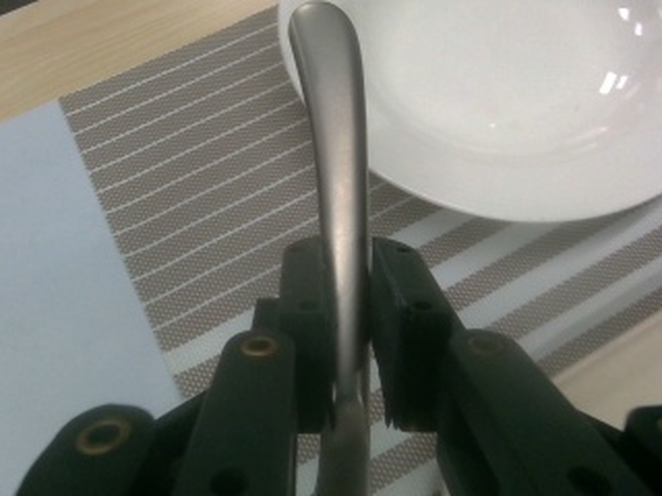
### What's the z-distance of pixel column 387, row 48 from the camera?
about 0.233 meters

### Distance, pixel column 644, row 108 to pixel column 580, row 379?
about 0.124 meters

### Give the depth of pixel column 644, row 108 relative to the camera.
about 0.209 meters

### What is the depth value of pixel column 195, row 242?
about 0.209 meters

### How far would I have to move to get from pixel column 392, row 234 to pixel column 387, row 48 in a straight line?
about 0.099 meters

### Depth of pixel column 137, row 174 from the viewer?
about 0.220 meters

